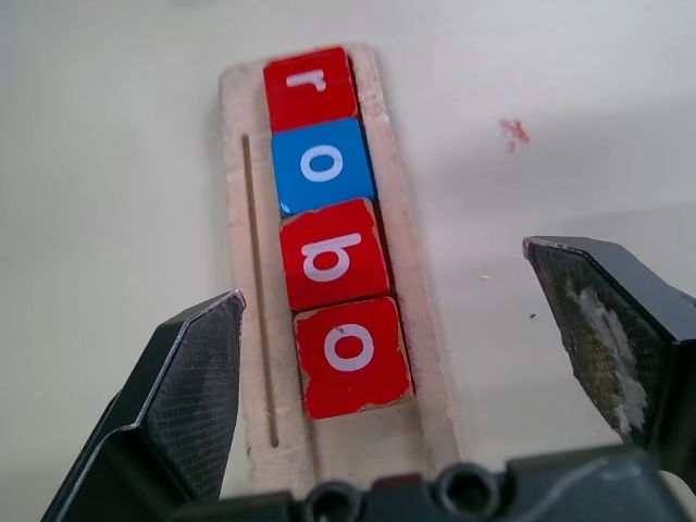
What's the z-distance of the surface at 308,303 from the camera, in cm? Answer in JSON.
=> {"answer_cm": 12.6}
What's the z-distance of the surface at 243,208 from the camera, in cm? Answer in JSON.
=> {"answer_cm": 14.2}
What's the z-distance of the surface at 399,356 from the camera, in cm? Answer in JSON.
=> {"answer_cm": 12.1}
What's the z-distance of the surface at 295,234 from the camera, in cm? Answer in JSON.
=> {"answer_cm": 13.4}
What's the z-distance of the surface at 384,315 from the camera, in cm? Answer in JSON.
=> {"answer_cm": 12.4}
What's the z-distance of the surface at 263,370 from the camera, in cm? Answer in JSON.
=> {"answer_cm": 12.7}
